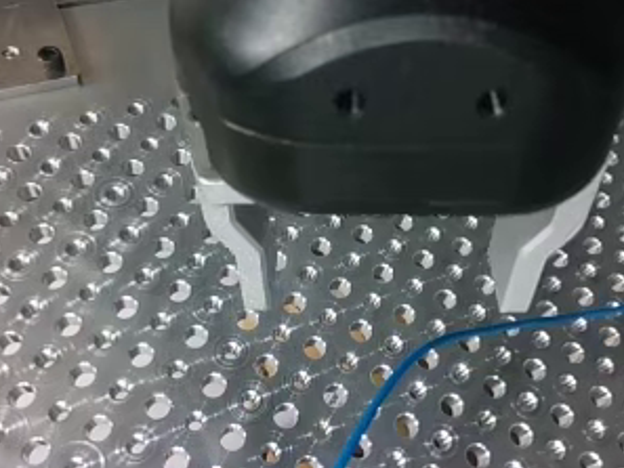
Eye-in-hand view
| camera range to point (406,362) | 24.4 centimeters |
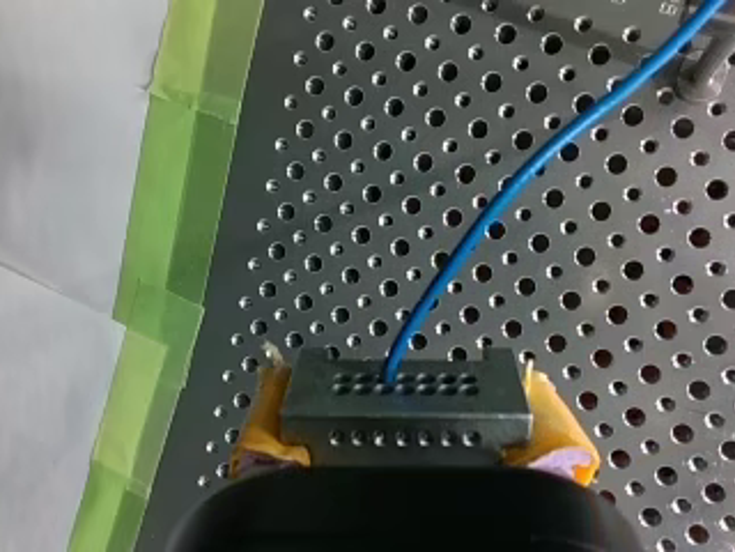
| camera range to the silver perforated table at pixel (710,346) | 28.6 centimeters |
